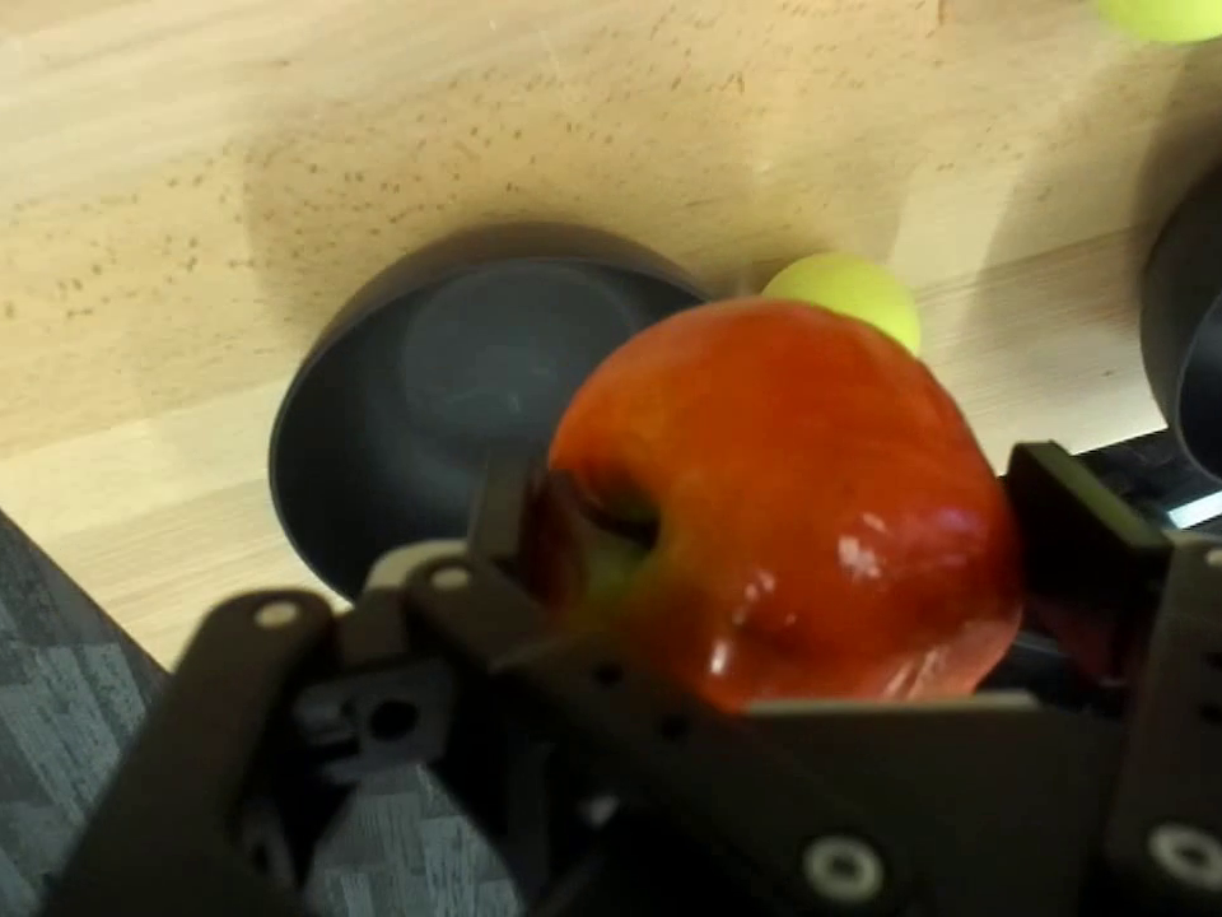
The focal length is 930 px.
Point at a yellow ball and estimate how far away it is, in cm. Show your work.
Pixel: (836, 282)
Edge pixels: (788, 267), (918, 317)
Apparent size = √((918 − 788)² + (317 − 267)²) = 139 px
Actual size ≈ 4.7 cm
Depth = focal length × actual size / apparent size = 930 × 4.7 / 139 = 31.4 cm
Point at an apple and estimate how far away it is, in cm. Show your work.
Pixel: (763, 441)
Edge pixels: (593, 513), (1001, 489)
Apparent size = √((1001 − 593)² + (513 − 489)²) = 409 px
Actual size ≈ 6.2 cm
Depth = focal length × actual size / apparent size = 930 × 6.2 / 409 = 14.1 cm
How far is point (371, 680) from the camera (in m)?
0.103
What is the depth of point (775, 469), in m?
0.130
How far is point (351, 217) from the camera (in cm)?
30.7
